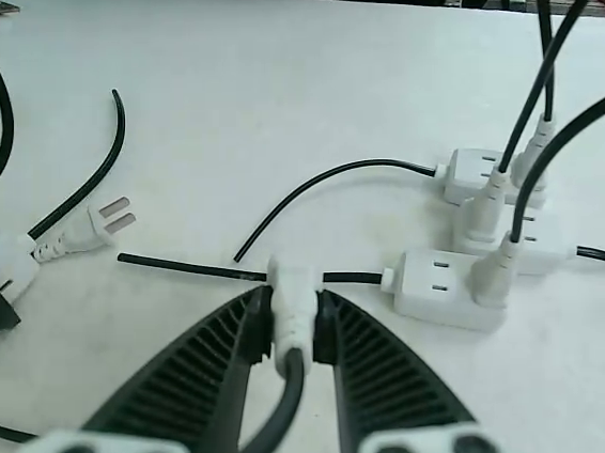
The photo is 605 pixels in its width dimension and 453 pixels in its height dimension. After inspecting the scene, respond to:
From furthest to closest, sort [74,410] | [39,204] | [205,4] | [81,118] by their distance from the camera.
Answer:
[205,4]
[81,118]
[39,204]
[74,410]

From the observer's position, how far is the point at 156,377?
93 millimetres

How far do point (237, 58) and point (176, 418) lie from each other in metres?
0.29

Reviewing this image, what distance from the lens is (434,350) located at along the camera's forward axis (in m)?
0.22

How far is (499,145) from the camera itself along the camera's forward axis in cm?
28.4

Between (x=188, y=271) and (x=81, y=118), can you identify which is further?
(x=81, y=118)

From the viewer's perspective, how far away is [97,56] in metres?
0.34

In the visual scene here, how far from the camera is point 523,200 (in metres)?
0.17

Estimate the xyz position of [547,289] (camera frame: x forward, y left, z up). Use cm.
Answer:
(23.5, -11.7, -3.0)

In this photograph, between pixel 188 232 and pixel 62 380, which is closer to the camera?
pixel 62 380

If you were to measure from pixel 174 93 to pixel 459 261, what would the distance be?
208mm

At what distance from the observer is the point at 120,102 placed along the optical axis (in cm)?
30.8

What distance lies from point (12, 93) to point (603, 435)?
1.252ft

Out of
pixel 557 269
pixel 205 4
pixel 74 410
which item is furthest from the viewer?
pixel 205 4

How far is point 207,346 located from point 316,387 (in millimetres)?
120

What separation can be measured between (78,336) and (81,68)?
197 mm

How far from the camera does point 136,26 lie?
35.7 centimetres

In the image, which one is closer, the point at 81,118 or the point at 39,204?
the point at 39,204

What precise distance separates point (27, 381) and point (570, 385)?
0.24 meters

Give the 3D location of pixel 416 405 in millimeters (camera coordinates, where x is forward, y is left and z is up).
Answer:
(88, -20, -32)

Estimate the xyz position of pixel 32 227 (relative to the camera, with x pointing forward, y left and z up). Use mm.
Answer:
(264, 147, 0)

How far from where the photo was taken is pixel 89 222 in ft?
0.86

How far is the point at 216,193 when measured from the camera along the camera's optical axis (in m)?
0.27
